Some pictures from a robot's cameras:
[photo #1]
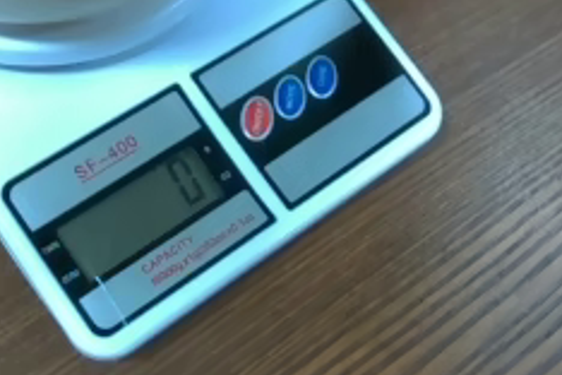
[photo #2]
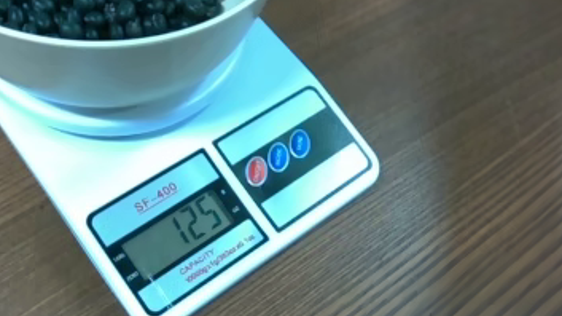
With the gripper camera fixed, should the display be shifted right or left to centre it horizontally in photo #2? right
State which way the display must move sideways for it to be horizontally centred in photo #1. right
